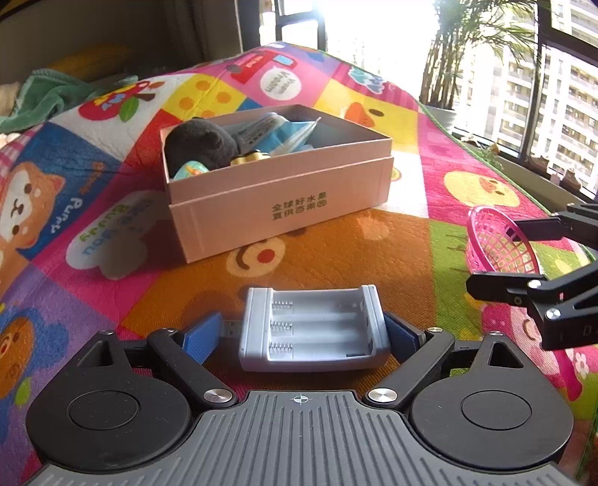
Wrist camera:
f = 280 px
Q: If a person described the white battery charger at pixel column 311, row 329 as being to the left of the black plush at pixel column 200, row 144 here, did they get it right?
[A] no
[B] yes
A: [A] no
Q: If someone pokes the right side of the black plush at pixel column 200, row 144 from the camera's perspective, does it slide farther or closer with respect to the white battery charger at pixel column 311, row 329?
[A] closer
[B] farther
A: [B] farther
Q: Would a camera move just long enough to touch the black plush at pixel column 200, row 144 be too short to touch the white battery charger at pixel column 311, row 329?
[A] yes
[B] no
A: [B] no
Q: In top-left-origin pixel coordinates, is the y of the white battery charger at pixel column 311, row 329 minus the y of the black plush at pixel column 200, row 144 positive or negative?
[A] negative
[B] positive
A: [B] positive
